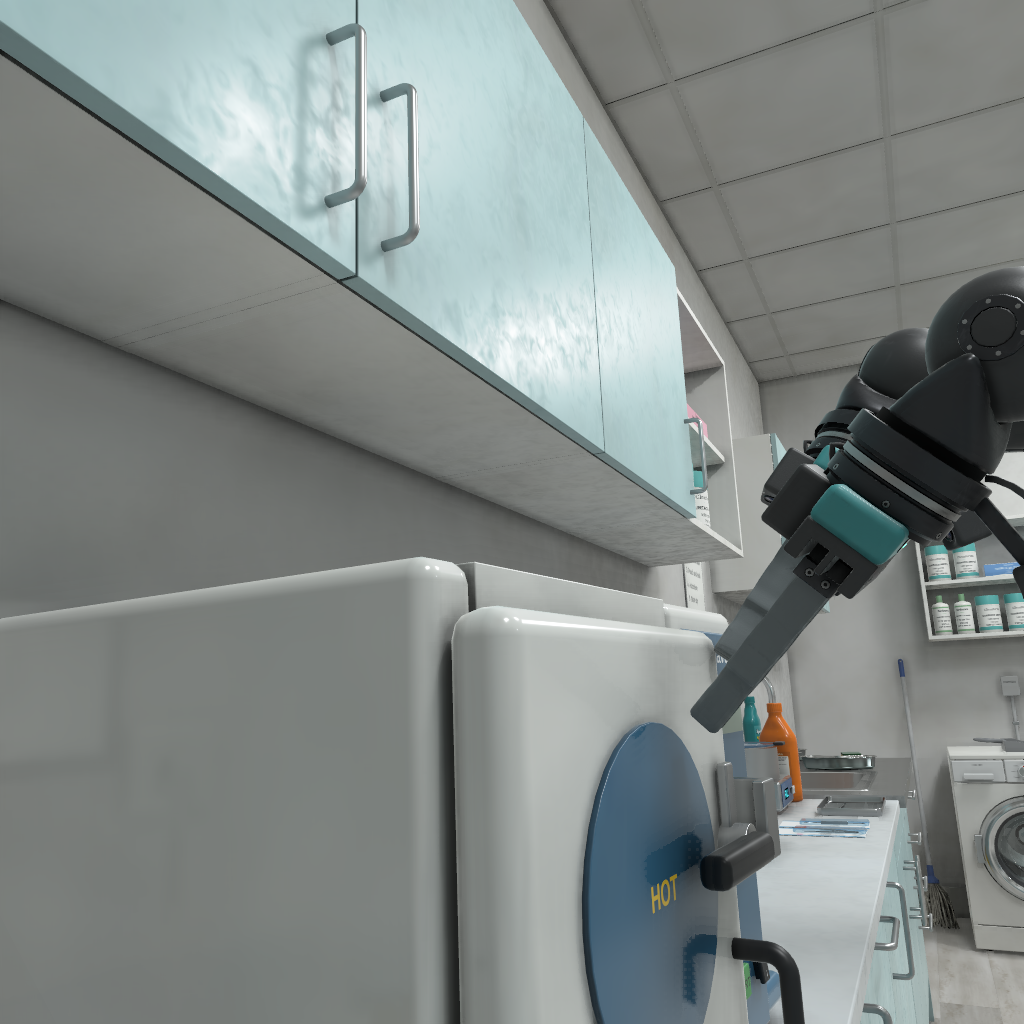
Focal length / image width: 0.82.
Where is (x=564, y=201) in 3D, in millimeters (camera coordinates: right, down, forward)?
(80, -474, 1292)

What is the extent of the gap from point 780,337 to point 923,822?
8.661 ft

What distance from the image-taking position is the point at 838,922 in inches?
42.22

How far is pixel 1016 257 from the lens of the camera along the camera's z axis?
3.832m

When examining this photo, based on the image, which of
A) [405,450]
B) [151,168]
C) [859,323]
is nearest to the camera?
[151,168]

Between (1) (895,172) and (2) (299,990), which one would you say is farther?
(1) (895,172)

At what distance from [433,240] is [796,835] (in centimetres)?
140.3

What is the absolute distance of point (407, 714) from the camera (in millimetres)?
362

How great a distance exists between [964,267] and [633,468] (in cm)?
327.1

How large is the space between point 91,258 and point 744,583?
9.423 ft

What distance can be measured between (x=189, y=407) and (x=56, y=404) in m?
0.166

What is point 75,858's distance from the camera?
463 millimetres

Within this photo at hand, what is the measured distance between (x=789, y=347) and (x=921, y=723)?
2176 millimetres

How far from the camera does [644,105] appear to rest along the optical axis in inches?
107.90

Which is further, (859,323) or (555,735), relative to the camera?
(859,323)

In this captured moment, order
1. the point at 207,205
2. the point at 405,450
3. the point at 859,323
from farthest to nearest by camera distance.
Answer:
the point at 859,323 > the point at 405,450 > the point at 207,205

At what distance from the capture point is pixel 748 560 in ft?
10.663

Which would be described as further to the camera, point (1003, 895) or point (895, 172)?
point (1003, 895)

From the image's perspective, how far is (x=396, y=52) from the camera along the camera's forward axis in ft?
2.822

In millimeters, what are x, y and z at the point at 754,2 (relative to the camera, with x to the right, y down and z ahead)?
(673, -1414, 2346)

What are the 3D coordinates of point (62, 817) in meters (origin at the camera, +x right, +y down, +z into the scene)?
(-0.253, 0.172, 0.475)

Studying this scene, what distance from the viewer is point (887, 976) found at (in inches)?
57.80

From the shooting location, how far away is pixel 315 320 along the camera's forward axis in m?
0.822
